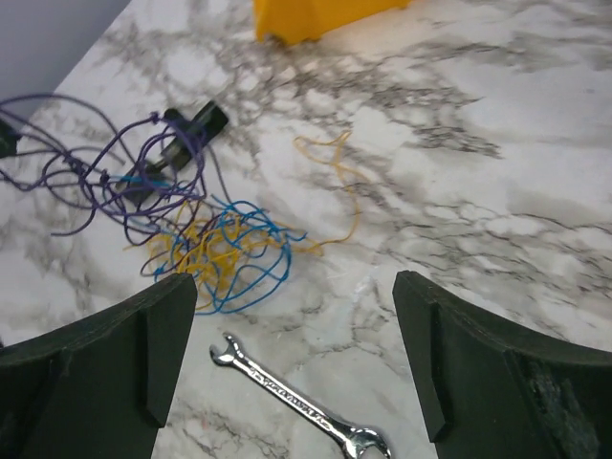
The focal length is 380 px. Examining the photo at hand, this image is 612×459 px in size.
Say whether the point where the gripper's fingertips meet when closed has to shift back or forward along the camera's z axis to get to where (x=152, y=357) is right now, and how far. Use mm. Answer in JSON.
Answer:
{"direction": "back", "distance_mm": 41}

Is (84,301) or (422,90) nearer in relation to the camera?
(422,90)

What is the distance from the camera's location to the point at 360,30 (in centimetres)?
37.0

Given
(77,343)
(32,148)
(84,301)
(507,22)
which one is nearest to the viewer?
(77,343)

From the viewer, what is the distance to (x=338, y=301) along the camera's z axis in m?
0.278

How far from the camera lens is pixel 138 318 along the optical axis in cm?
10.0

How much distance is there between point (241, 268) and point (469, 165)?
198 mm

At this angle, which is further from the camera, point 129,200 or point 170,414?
point 129,200

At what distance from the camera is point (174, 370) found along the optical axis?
12.6 centimetres

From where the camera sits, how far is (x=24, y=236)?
42.1 centimetres

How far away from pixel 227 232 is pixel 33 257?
0.796ft

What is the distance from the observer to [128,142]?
422mm

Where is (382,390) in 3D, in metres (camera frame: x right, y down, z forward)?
(0.048, 0.105, 0.246)

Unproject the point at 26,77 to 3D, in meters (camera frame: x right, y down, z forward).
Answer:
(-0.406, -0.221, 0.534)

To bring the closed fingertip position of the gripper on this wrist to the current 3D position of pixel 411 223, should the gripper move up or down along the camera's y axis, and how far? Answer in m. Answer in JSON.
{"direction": "up", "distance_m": 0.026}

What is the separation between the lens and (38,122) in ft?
1.632

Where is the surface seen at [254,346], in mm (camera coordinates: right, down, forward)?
(-41, 88, 285)

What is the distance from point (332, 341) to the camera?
268 mm

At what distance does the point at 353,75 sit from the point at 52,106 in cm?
41.6

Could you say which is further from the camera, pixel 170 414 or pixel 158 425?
pixel 170 414

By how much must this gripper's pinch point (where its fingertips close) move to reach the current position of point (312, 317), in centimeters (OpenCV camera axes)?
(0.9, 4.5, 13.0)

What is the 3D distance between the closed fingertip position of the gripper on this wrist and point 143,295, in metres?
0.056

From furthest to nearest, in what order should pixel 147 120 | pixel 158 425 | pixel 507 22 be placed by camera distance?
pixel 147 120
pixel 507 22
pixel 158 425

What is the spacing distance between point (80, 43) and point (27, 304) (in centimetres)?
41.1

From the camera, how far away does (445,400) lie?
9.8 centimetres

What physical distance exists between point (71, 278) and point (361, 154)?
31.0 centimetres

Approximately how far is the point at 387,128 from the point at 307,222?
0.345ft
